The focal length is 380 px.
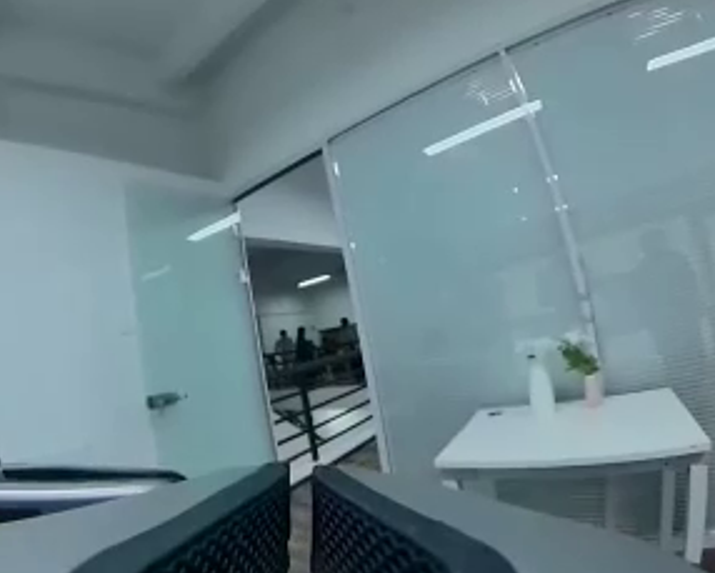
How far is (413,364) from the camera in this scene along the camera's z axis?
1814mm

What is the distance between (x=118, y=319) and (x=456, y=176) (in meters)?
1.78

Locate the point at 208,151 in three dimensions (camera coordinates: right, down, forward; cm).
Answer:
(-107.4, -99.8, 251.9)

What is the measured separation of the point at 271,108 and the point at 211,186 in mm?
649

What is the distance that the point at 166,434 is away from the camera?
5.709ft

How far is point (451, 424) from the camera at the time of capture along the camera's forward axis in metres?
1.72

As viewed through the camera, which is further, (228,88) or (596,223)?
(228,88)

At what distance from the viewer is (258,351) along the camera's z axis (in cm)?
238.7

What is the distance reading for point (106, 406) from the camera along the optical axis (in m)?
1.51

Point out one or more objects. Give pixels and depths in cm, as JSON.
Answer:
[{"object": "desk", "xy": [581, 439], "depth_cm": 105.6}]

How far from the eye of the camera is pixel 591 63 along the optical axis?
52.41 inches

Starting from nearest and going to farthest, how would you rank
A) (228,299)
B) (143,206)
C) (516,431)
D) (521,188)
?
(516,431) < (521,188) < (143,206) < (228,299)

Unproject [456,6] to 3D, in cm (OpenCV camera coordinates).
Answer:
(52.9, -136.9, 160.4)

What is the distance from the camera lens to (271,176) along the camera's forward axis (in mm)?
2266

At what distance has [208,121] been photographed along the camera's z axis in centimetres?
259.5

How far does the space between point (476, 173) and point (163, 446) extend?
2.03 metres

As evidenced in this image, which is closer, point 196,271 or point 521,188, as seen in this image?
point 521,188

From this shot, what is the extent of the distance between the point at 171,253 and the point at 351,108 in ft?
4.29
